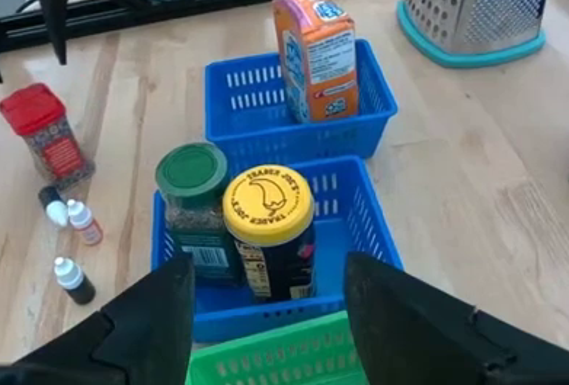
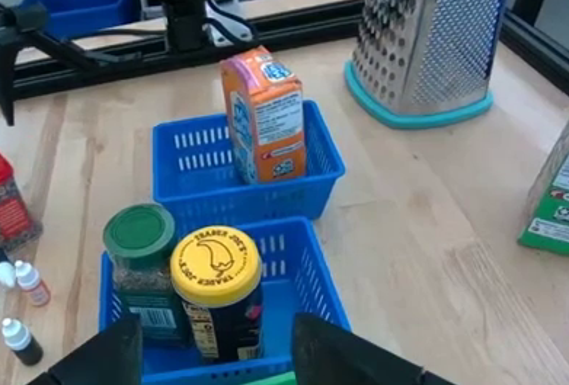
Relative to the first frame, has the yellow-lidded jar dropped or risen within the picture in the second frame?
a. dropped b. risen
a
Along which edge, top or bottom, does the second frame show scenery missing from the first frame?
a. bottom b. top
b
